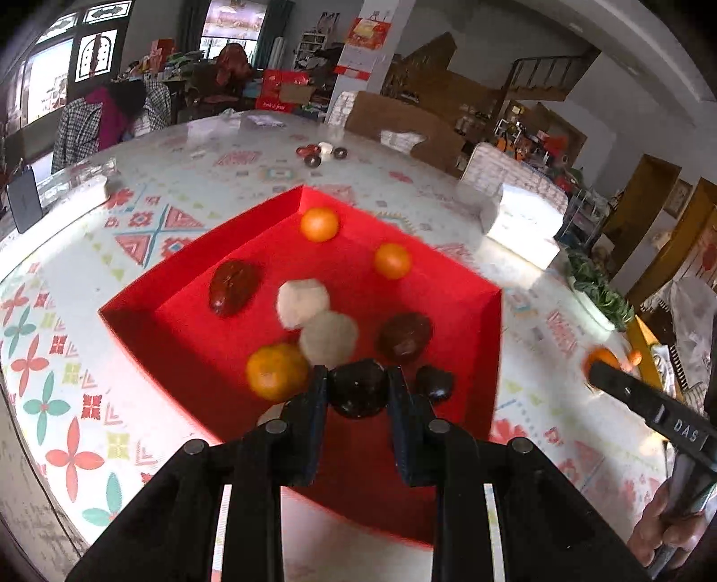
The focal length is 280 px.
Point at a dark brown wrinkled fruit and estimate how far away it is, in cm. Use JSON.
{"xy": [404, 336], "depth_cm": 18.1}
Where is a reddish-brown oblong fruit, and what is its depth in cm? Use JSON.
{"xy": [233, 285], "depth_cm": 17.0}
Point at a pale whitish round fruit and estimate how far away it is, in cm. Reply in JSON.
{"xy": [328, 338], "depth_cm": 15.4}
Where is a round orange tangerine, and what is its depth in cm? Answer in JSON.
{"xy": [277, 370], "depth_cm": 13.5}
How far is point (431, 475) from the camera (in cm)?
6.1
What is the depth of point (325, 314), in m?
0.164
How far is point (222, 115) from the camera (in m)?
0.556
